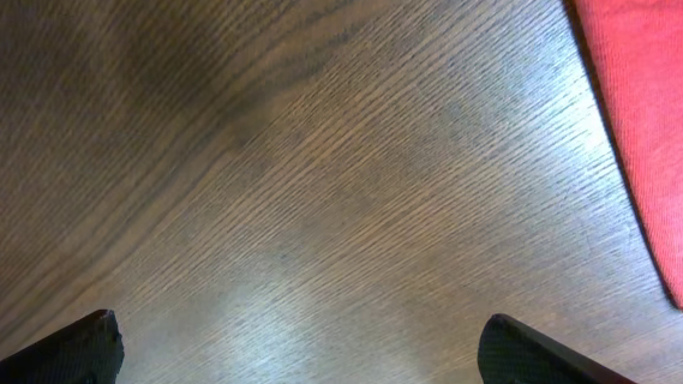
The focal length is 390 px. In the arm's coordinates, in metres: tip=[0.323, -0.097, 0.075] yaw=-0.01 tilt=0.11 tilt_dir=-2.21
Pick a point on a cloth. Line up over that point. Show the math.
Cloth: pixel (633, 5)
Where the gripper would land: (314, 172)
Gap right in the image ≈ 0.101 m
Gap up in the image ≈ 0.068 m
Image right, in the arm's axes = (cos(yaw), sin(yaw)) = (cos(-0.01), sin(-0.01)) = (1.000, -0.010)
Image up, in the arm's axes = (-sin(yaw), cos(yaw)) = (0.010, 1.000)
Move = gap right × image right + gap up × image up = 0.101 × (1.000, -0.010) + 0.068 × (0.010, 1.000) = (0.102, 0.067) m
New position = tip + move = (0.323, -0.097) + (0.102, 0.067) = (0.425, -0.030) m
Length of the move = √(0.102² + 0.067²) = 0.122 m
Already lined up (within 0.02 m)? 0.122 ≥ 0.02, so no
